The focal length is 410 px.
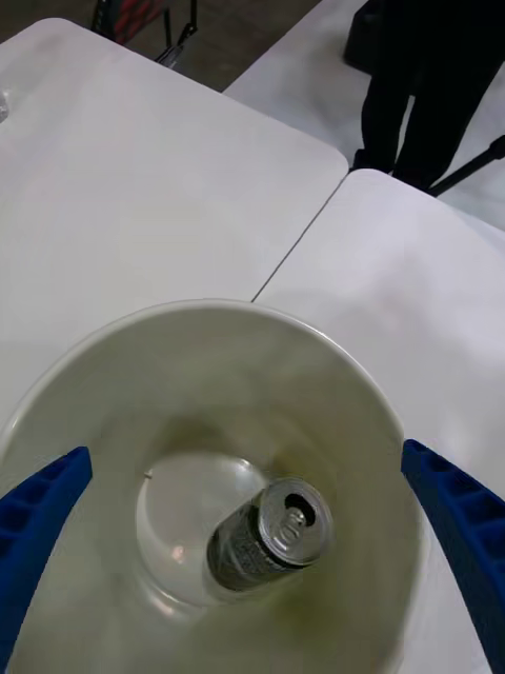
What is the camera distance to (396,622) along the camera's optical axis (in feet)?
0.575

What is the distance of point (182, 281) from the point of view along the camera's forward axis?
50.3 cm

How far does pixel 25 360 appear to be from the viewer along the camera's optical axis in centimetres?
45.2

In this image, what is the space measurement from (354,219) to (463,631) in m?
0.467

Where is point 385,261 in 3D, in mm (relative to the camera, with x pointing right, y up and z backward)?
(173, 100, -531)

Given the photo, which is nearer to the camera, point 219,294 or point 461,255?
point 219,294

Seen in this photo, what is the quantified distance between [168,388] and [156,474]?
112 mm

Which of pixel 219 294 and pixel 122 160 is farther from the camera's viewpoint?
pixel 122 160

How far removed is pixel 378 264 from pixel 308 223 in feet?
0.348

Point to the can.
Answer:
(267, 534)

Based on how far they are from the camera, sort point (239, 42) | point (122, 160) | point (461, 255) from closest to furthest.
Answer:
point (461, 255) < point (122, 160) < point (239, 42)

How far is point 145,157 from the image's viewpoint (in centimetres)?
58.8

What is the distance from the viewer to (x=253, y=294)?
1.644 feet

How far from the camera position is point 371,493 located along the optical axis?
23.2 centimetres

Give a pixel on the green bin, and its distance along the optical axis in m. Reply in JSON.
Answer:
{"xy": [346, 369], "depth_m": 0.224}

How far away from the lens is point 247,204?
0.559m

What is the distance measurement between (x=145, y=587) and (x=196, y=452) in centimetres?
10.7

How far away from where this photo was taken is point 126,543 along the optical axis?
12.47 inches

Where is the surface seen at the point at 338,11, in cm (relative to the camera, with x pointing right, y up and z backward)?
(42.1, 158.4, -197.7)
